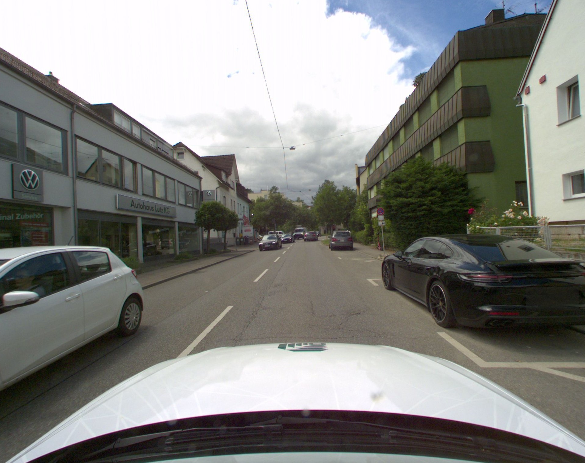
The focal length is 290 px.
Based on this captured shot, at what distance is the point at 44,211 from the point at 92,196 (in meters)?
1.96

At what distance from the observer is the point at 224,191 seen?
127 feet

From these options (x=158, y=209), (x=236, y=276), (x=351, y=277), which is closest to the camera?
(x=351, y=277)

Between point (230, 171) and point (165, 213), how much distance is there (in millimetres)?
20543

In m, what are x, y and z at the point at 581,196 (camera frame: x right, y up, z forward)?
(8.86, 1.05, 8.84)

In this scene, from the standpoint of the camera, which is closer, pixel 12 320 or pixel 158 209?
pixel 12 320

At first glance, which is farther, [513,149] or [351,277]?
[513,149]

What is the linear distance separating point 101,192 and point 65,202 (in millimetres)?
2376

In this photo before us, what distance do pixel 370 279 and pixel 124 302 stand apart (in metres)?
6.55

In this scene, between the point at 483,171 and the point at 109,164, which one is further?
the point at 109,164

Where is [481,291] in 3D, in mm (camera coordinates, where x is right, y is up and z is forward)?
(2498, -786, 3845)

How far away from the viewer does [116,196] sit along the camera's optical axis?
15.8m

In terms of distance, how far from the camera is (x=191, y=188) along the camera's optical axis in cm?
2696

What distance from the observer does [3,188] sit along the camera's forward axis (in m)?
10.1

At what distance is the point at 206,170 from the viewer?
36346 millimetres

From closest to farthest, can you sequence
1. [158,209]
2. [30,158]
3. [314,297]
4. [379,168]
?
[314,297], [30,158], [158,209], [379,168]

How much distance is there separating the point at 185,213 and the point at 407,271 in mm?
22531

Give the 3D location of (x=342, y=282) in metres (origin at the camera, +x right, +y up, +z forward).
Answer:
(1.42, -1.44, 8.32)

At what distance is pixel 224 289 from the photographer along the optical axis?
8.09m

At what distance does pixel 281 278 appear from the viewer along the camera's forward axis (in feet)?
31.5

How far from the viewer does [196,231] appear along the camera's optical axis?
28708 millimetres

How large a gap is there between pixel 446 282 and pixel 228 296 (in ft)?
15.9

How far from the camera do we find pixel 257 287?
8.06 m
